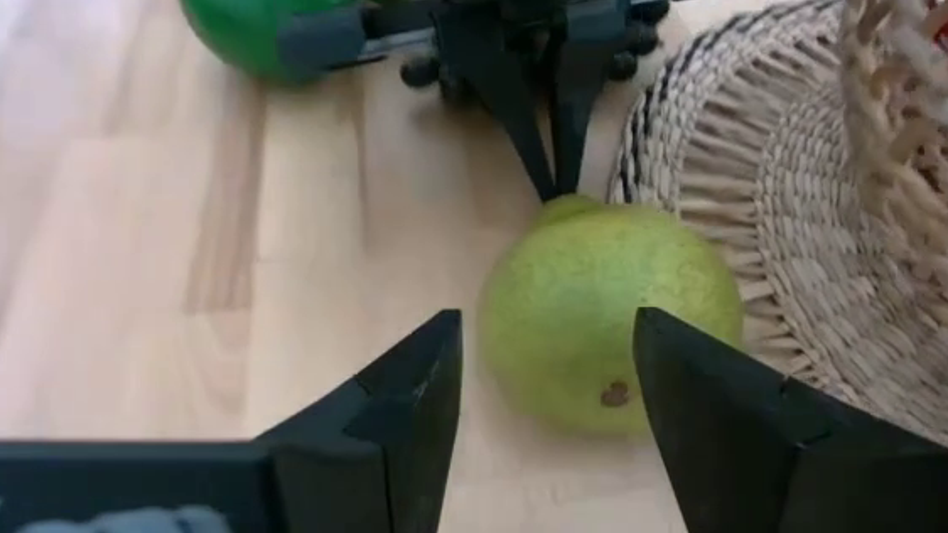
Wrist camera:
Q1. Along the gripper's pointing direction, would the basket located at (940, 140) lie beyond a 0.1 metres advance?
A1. no

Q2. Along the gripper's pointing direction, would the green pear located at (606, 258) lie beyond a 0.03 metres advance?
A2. yes

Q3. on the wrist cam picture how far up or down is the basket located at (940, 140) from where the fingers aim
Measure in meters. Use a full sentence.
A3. The end-effector-frame vertical offset from the gripper line to the basket located at (940, 140) comes out to 0.028 metres up.

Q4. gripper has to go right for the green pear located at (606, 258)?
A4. yes

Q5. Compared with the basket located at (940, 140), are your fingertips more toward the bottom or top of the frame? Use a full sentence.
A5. The fingertips are nearer the bottom of the frame than the basket located at (940, 140).

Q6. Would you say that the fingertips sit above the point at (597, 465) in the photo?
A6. Yes.

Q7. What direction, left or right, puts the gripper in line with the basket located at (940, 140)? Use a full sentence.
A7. The side of the gripper that the basket located at (940, 140) is on is the right.

